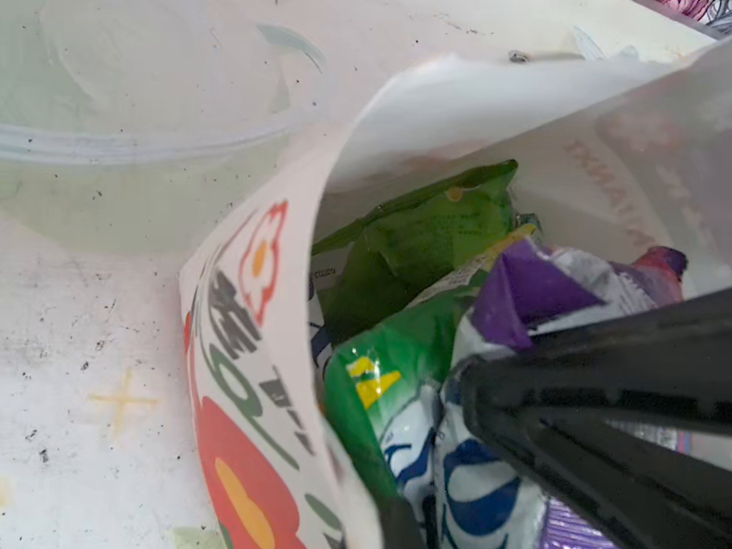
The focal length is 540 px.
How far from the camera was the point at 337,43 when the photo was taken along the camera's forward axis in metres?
0.409

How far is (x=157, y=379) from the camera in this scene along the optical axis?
30.3cm

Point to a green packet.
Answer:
(416, 247)

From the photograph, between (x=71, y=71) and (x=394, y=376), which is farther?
(x=71, y=71)

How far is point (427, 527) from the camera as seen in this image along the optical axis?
123mm

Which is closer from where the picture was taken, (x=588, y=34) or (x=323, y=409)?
(x=323, y=409)

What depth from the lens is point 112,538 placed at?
0.919ft

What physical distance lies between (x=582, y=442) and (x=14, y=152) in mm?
313

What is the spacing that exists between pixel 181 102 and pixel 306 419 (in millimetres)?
287

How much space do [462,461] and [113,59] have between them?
1.046 feet

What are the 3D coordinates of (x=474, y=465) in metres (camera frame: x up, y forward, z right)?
(-0.038, 0.120, 0.024)

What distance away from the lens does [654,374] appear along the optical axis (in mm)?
86

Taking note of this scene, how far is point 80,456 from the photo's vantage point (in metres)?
0.281

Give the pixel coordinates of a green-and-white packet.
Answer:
(386,422)

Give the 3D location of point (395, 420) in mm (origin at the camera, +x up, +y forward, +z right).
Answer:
(-28, 116, 6)

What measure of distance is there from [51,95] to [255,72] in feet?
0.413

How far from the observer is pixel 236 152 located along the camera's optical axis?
13.89 inches

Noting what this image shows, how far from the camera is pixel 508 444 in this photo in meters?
0.113

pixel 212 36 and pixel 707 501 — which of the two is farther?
pixel 212 36
